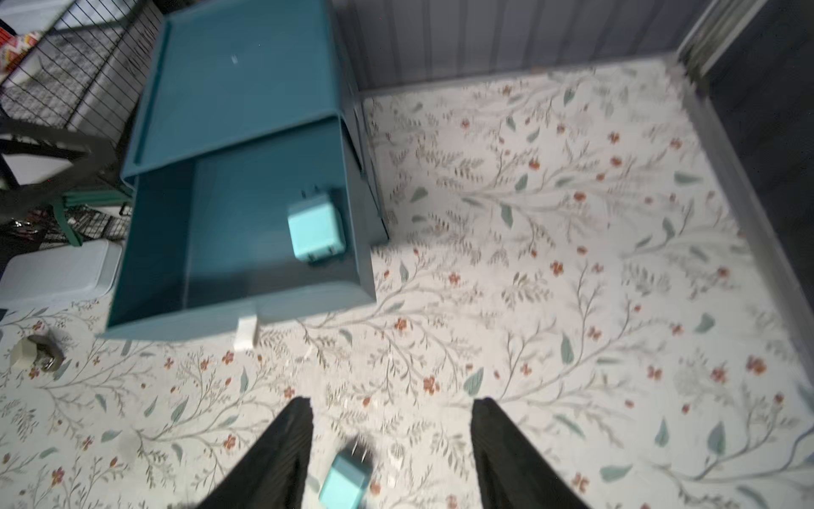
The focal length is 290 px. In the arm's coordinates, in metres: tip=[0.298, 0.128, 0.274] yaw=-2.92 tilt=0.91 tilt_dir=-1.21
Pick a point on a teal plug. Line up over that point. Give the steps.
Teal plug: pixel (343, 488)
Where the gripper would land: (438, 398)
Error right in the image ≈ -0.100 m
Error up in the image ≈ -0.079 m
Image right, in the arm's axes = (cos(yaw), sin(yaw)) = (cos(-2.92), sin(-2.92)) = (-0.976, -0.220)
Image up, in the arm's axes = (-sin(yaw), cos(yaw)) = (0.220, -0.976)
Move = error right × image right + error up × image up = -0.100 × (-0.976, -0.220) + (-0.079) × (0.220, -0.976) = (0.080, 0.099) m
New position = tip + move = (0.298, 0.128) + (0.080, 0.099) = (0.378, 0.227) m
Distance to move = √(0.080² + 0.099²) = 0.127 m
Lined up to begin with (within 0.02 m)? 0.127 ≥ 0.02, so no
